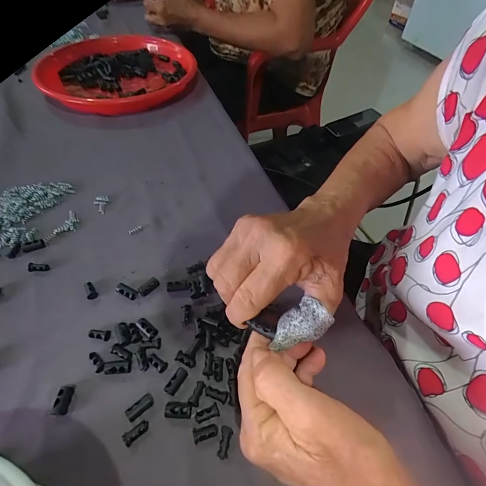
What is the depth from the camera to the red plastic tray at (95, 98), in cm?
51.8
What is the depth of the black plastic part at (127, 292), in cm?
27.5
